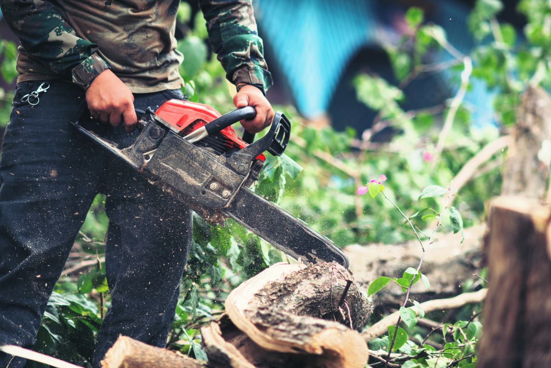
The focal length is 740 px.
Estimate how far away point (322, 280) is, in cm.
158.1
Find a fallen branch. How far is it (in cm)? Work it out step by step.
Location: (427, 308)
Edge pixels: (362, 332), (486, 290)
Size in pixels = sqrt((486 - 362)**2 + (332 - 290)**2) = 131 px
Actual size ~ 35.0 cm
Depth = focal length * actual size / size in pixels = 740 * 35.0 / 131 = 197.7 cm
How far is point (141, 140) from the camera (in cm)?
164.2
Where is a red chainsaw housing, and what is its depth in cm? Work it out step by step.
Location: (196, 121)
Edge pixels: (160, 105), (264, 157)
Size in pixels = sqrt((264 - 160)**2 + (157 - 105)**2) = 116 px
Actual size ~ 26.3 cm
Depth = focal length * actual size / size in pixels = 740 * 26.3 / 116 = 167.8 cm
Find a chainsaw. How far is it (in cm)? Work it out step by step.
Location: (217, 170)
Edge pixels: (82, 104), (347, 258)
Size in pixels = sqrt((347 - 82)**2 + (258 - 104)**2) = 306 px
Actual size ~ 68.7 cm
Depth = focal length * actual size / size in pixels = 740 * 68.7 / 306 = 166.1 cm
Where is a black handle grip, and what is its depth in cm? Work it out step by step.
Location: (230, 119)
Edge pixels: (205, 129), (254, 110)
Size in pixels = sqrt((254 - 205)**2 + (129 - 110)**2) = 53 px
Actual size ~ 11.8 cm
Depth = focal length * actual size / size in pixels = 740 * 11.8 / 53 = 164.8 cm
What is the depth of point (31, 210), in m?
1.562
